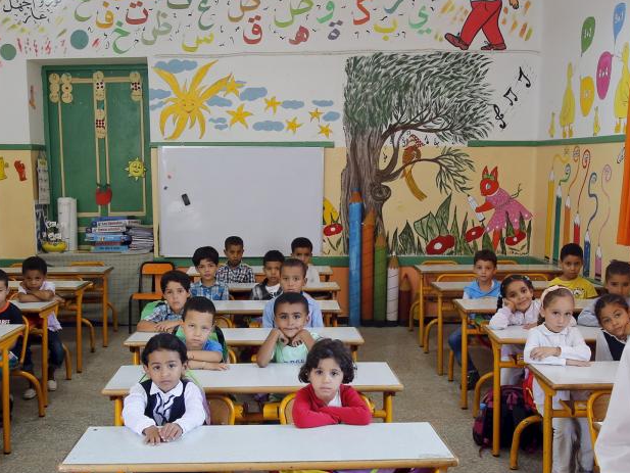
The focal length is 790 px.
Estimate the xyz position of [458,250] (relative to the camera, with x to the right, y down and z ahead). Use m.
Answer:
(1.43, 0.17, 7.99)

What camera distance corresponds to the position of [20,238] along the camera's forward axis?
25.4 feet

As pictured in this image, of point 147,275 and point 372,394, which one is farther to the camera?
point 147,275

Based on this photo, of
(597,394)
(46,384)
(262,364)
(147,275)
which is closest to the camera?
(597,394)

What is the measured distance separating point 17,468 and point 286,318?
1.62m

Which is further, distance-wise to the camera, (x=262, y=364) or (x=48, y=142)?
(x=48, y=142)

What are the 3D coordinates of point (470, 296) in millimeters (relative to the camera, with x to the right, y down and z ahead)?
(1113, 448, 5726)

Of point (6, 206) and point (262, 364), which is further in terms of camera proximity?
point (6, 206)

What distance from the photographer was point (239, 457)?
231 centimetres

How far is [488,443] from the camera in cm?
436

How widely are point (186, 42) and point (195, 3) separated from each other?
1.20 ft

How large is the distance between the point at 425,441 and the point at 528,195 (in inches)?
229

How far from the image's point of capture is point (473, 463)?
13.5 ft

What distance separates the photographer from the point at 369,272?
7.90 m

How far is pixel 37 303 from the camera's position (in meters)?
5.25

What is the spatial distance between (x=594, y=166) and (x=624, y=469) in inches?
211

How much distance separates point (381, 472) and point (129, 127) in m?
6.31

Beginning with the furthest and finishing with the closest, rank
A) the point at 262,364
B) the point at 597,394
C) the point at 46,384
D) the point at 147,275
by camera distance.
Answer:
the point at 147,275 → the point at 46,384 → the point at 262,364 → the point at 597,394

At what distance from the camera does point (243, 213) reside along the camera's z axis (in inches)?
310

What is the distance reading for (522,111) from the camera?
26.0 feet

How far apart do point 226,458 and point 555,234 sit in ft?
18.5

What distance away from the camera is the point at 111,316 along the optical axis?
761 centimetres

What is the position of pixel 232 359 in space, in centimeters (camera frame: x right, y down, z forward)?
(-43, 65, 409)
